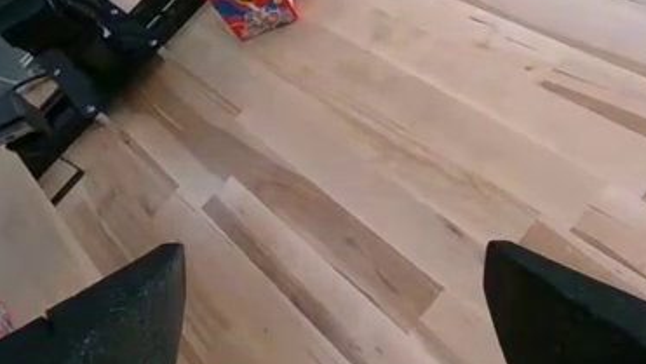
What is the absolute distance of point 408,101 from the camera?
0.52 meters

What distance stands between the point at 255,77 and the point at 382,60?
141 millimetres

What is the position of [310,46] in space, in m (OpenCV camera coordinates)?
(-0.013, -0.143, 0.592)

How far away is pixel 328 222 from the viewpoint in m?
0.49

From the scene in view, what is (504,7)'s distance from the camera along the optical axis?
0.52 m

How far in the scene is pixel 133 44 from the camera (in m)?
0.66

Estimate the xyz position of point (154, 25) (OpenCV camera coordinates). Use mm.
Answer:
(-209, -194, 681)

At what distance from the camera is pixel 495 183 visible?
45.2 cm

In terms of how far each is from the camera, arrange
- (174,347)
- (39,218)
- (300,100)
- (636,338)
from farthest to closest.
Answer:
1. (300,100)
2. (39,218)
3. (174,347)
4. (636,338)

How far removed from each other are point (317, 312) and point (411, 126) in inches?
7.11

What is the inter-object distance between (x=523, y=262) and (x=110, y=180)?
588 millimetres

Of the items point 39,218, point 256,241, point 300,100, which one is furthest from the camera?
point 300,100

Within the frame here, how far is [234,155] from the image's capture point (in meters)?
0.56

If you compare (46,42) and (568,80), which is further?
(46,42)

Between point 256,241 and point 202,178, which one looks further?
point 202,178

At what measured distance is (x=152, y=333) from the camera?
0.09m

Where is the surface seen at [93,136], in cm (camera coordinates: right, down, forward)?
(-27.6, -5.4, 66.0)

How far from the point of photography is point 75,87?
0.66 m

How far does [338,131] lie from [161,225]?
7.96 inches

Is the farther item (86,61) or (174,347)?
(86,61)

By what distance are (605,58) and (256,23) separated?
0.34m

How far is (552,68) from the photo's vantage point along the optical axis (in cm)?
47.8

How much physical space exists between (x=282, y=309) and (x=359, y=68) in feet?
0.79
